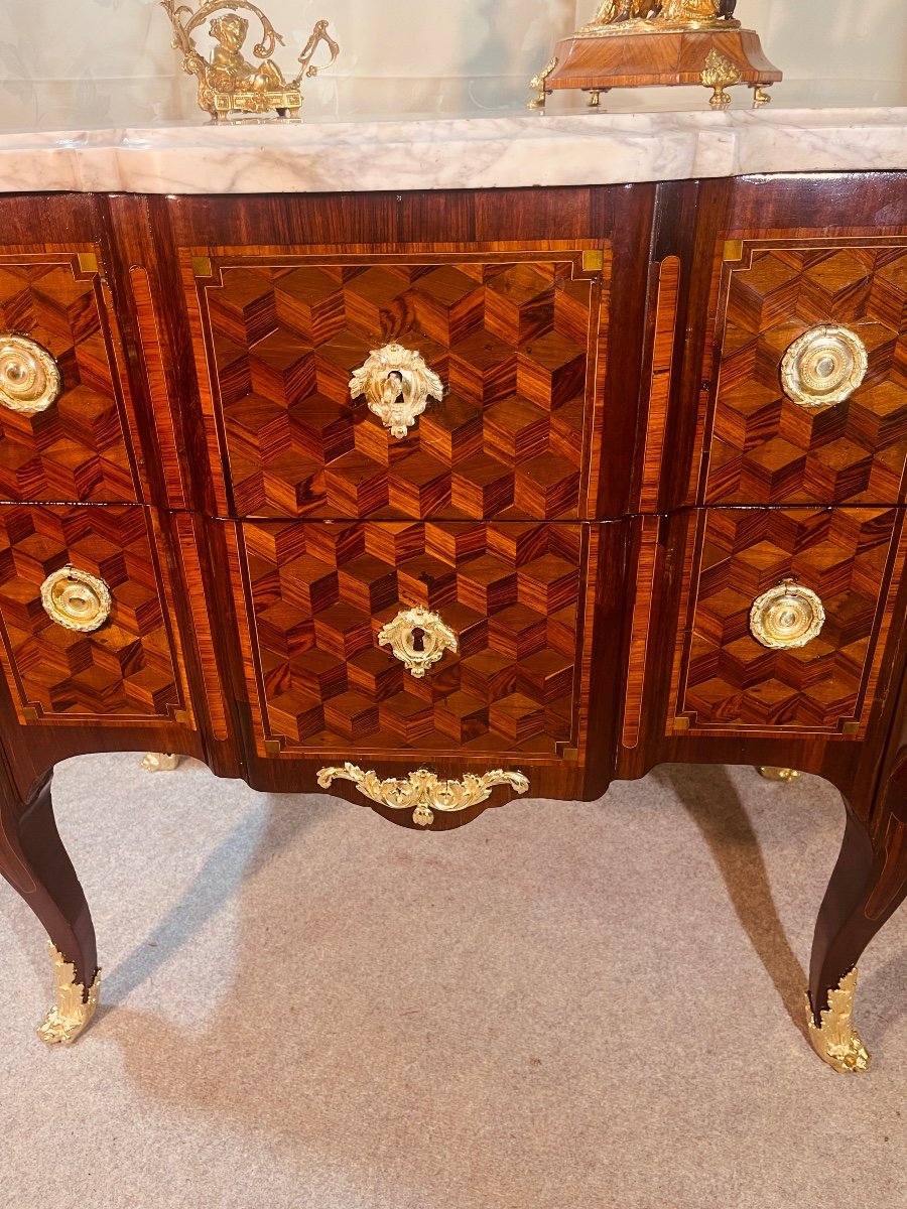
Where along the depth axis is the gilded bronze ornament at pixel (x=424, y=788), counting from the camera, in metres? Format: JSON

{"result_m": 1.48}

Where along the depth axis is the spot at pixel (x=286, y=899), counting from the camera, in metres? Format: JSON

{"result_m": 1.95}

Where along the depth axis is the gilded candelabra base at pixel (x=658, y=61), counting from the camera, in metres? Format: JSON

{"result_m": 1.45}

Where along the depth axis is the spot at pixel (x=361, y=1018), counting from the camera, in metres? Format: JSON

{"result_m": 1.74}

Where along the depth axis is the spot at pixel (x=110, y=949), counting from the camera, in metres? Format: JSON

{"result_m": 1.87}

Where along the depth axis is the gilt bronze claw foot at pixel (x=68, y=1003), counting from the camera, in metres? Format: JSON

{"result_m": 1.71}

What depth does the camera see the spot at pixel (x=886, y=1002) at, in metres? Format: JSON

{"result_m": 1.74}

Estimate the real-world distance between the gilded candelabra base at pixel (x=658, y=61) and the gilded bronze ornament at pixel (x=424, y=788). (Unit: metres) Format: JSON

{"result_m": 0.85}

